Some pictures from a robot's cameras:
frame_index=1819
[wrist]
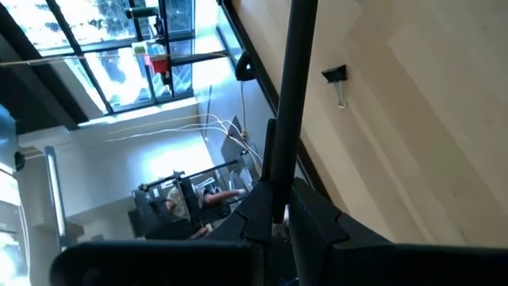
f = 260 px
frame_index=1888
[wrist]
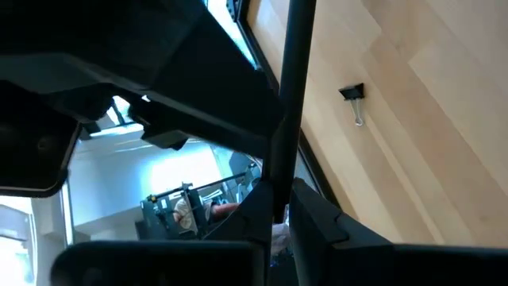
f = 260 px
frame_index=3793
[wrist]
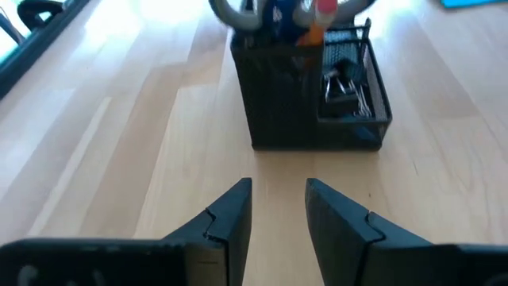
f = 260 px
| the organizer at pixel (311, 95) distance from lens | 0.17 m |
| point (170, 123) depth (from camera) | 0.26 m |
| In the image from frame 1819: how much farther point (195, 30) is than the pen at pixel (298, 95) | 3.46 m |
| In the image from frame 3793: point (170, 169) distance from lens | 0.22 m |
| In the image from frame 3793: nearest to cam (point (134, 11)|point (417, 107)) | point (417, 107) |
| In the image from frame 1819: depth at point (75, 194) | 3.66 m |
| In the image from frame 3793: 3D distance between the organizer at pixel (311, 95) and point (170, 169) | 0.13 m |
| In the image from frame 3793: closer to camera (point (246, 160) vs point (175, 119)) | point (246, 160) |
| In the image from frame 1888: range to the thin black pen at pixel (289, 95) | 0.09 m |
